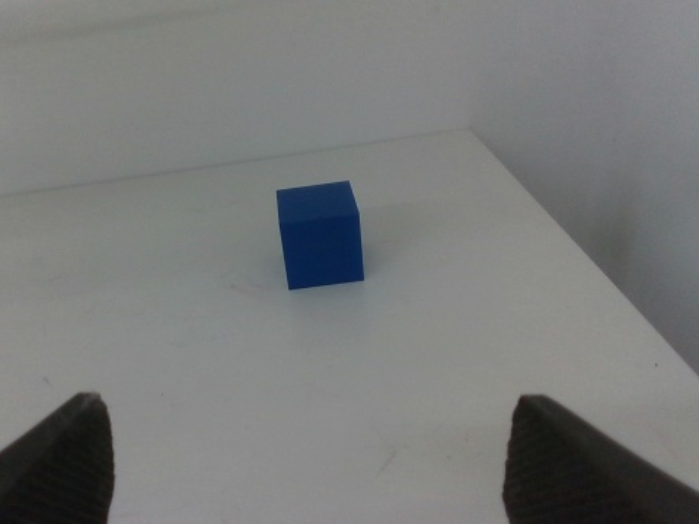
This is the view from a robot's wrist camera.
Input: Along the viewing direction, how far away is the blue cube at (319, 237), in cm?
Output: about 41.5cm
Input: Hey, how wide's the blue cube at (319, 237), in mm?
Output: about 49mm
